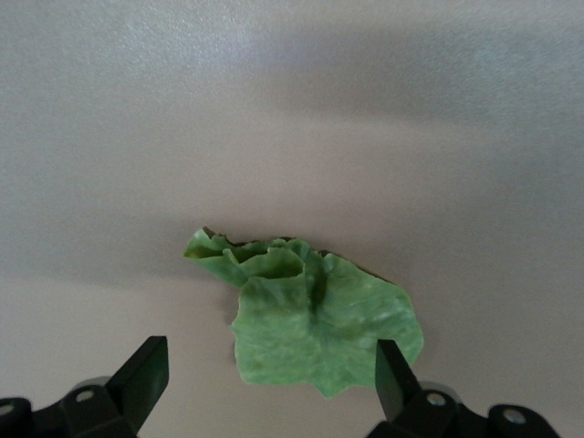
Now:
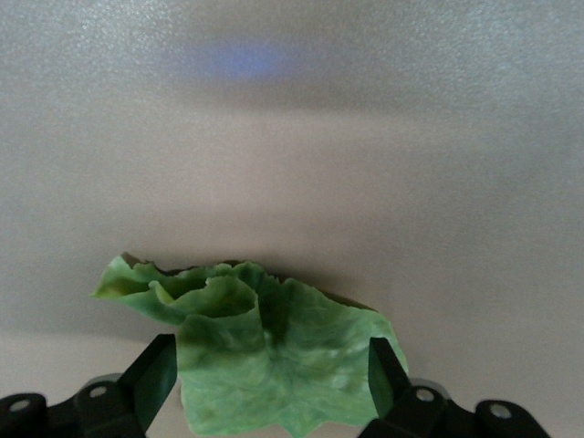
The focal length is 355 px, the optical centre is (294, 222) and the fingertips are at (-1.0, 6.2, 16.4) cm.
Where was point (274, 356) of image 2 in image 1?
[313, 319]
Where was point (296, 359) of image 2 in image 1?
[331, 322]
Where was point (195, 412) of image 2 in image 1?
[246, 363]
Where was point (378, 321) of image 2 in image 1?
[399, 296]
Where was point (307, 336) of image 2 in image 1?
[342, 298]
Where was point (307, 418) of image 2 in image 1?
[336, 378]
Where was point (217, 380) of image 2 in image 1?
[267, 334]
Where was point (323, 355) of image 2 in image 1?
[353, 320]
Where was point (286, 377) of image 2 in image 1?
[322, 336]
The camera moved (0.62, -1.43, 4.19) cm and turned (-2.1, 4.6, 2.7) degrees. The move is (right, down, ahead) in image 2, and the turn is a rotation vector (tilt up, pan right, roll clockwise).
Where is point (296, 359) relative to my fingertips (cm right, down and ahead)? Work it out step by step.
Match in image 1: (331, 322)
Lens distortion: small
Without the rotation = (331, 322) rotated by (2.1, -4.6, -2.7) degrees = (306, 306)
Shift in y = 306 - 359 = -53 px
Pixels from centre = 306 - 222 = 84 px
Depth = (focal length * move down - pixels from centre * move ahead) / shift = (355 * (-1.43) - 84 * 4.19) / (-53) = (-507.65 - 351.96) / (-53) = -859.61 / (-53) = 16.2 cm
Right of the camera = (x - centre x) * depth / focal length = (296 - 294) * 16.2 / 355 = 0.1 cm
Down from the camera = (y - centre y) * depth / focal length = (359 - 222) * 16.2 / 355 = 6.3 cm
Offset = (right, down, depth) - fingertips = (0.1, 6.3, 16.2) - (-1.0, 6.2, 16.4) = (1.1, 0.1, -0.2) cm
Would the fingertips close on that exact spot? yes
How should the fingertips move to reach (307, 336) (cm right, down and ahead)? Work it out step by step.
Match in image 1: (342, 298)
Lens distortion: small
Without the rotation = (342, 298) rotated by (2.1, -4.6, -2.7) degrees = (316, 282)
Shift in y = 282 - 336 = -54 px
Pixels from centre = 282 - 222 = 60 px
Depth = (focal length * move down - pixels from centre * move ahead) / shift = (355 * (-1.43) - 60 * 4.19) / (-54) = (-507.65 - 251.4) / (-54) = -759.05 / (-54) = 14.1 cm
Right of the camera = (x - centre x) * depth / focal length = (307 - 294) * 14.1 / 355 = 0.5 cm
Down from the camera = (y - centre y) * depth / focal length = (336 - 222) * 14.1 / 355 = 4.5 cm
Offset = (right, down, depth) - fingertips = (0.5, 4.5, 14.1) - (-1.0, 6.2, 16.4) = (1.5, -1.7, -2.3) cm
Would the fingertips close on that exact spot? no
